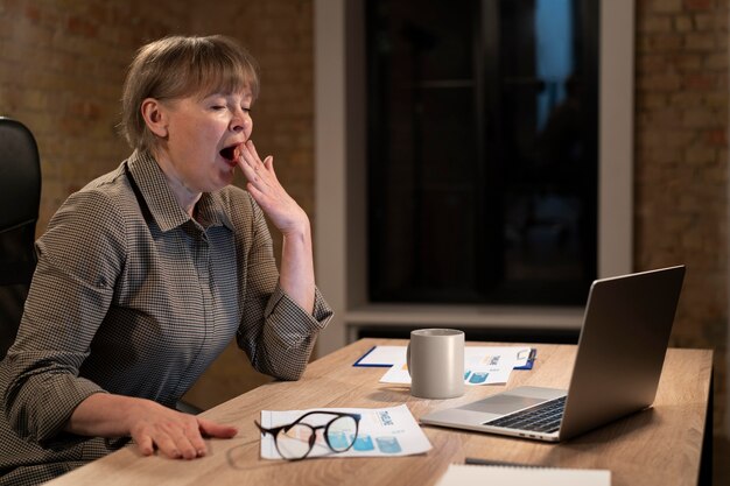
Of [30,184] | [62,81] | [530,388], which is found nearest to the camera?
[530,388]

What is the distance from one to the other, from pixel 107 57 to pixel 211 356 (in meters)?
2.33

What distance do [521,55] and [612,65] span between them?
49cm

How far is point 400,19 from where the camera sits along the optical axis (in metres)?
4.40

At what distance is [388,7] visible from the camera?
4.41 meters

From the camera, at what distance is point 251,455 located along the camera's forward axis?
1.37 meters

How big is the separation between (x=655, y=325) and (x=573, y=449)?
308 millimetres

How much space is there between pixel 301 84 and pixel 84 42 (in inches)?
39.4

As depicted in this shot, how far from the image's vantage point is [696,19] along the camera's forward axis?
3955 millimetres

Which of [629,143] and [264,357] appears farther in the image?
[629,143]

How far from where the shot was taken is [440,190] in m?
4.44

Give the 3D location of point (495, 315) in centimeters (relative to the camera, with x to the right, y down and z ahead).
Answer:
(56, 31, 416)

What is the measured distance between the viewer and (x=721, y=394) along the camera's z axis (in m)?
3.98

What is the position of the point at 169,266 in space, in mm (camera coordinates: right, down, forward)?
(-377, 45, 1861)

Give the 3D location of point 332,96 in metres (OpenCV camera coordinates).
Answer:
(-0.14, -0.63, 4.17)

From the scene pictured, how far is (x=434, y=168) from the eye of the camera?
14.5 feet

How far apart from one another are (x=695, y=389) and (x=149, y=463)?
106 centimetres

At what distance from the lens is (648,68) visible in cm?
400

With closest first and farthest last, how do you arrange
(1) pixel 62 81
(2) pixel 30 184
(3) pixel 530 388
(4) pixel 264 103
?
(3) pixel 530 388
(2) pixel 30 184
(1) pixel 62 81
(4) pixel 264 103

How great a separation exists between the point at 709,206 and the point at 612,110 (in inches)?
22.3

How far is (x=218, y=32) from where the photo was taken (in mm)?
4469

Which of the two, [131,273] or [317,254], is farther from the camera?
[317,254]

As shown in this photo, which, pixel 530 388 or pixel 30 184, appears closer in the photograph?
pixel 530 388
